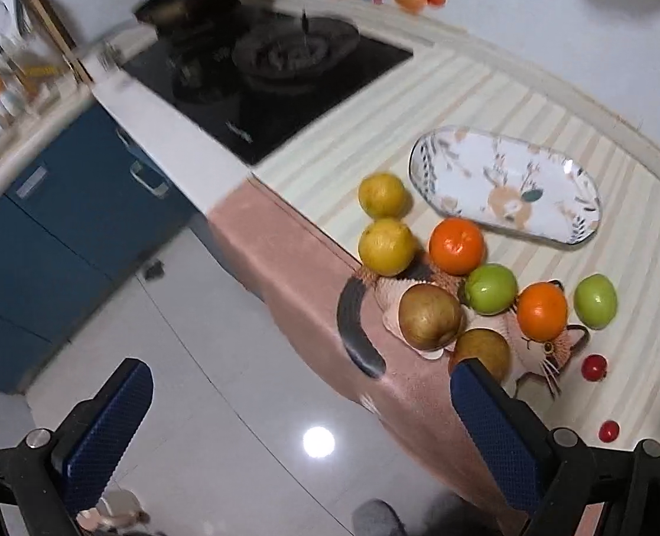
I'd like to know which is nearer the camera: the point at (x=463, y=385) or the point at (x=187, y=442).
The point at (x=463, y=385)
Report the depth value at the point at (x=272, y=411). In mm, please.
Around 1109 millimeters
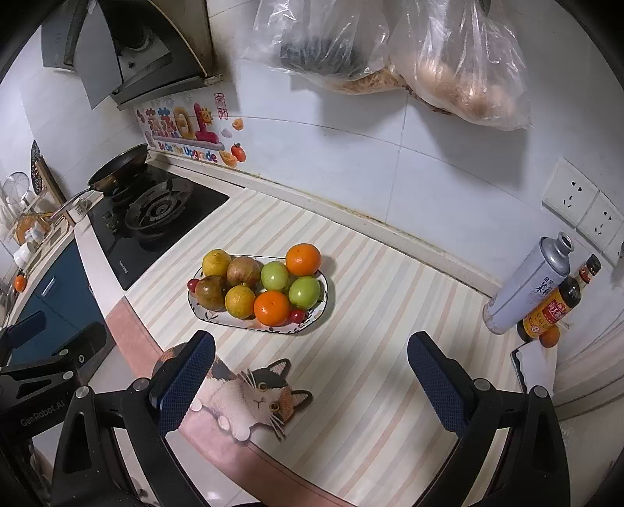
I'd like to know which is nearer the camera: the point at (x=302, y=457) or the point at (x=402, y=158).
The point at (x=302, y=457)
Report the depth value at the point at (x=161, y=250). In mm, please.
Around 554 millimeters
